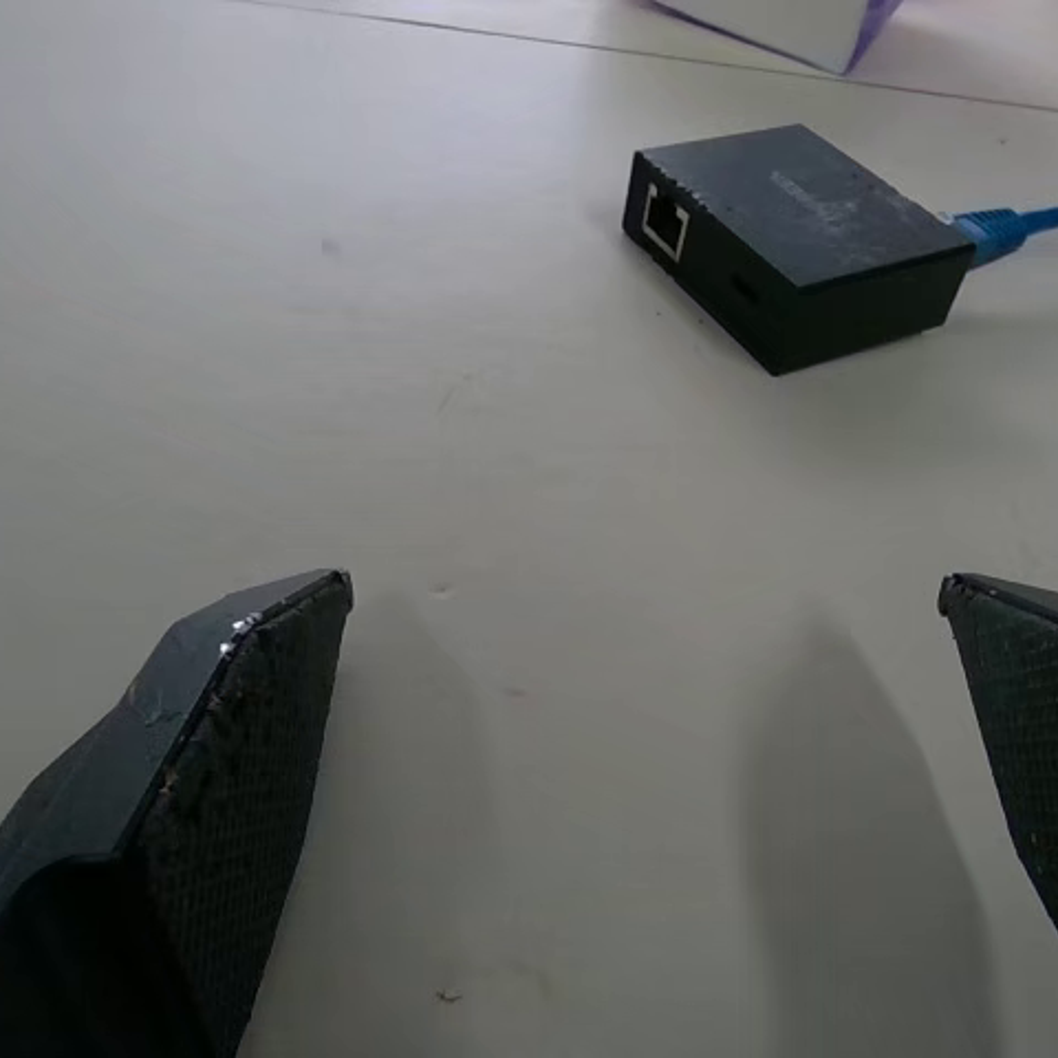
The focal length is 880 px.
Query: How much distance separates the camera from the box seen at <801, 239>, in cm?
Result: around 16 centimetres
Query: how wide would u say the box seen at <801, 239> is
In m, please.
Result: around 0.07 metres
